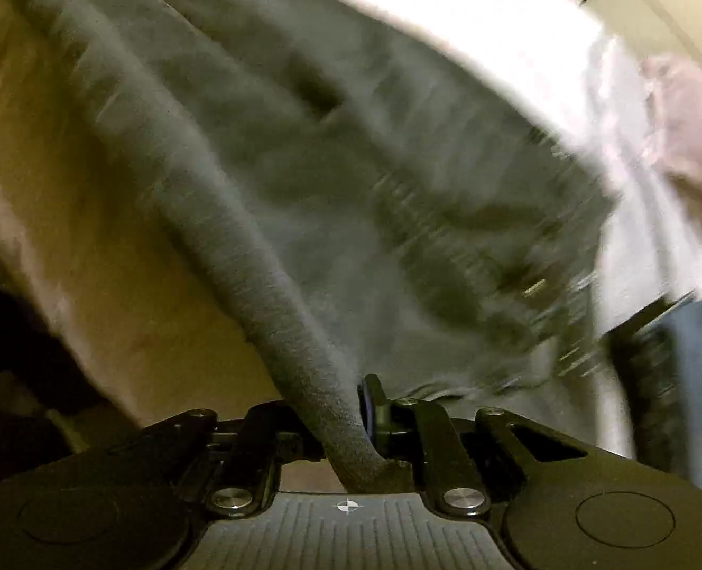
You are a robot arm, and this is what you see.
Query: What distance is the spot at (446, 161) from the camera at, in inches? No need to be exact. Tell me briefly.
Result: The depth of the spot at (446, 161) is 11 in.
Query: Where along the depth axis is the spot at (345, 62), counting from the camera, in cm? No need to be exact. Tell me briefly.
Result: The z-distance from the camera to the spot at (345, 62) is 29 cm.
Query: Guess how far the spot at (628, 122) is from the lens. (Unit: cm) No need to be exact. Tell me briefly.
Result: From the viewpoint of this photo, the spot at (628, 122) is 53 cm away.
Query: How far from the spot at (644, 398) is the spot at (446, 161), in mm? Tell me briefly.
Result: The distance separating the spot at (446, 161) and the spot at (644, 398) is roughly 295 mm.
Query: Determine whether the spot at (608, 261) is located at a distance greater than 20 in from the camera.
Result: no
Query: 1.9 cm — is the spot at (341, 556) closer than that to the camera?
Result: no
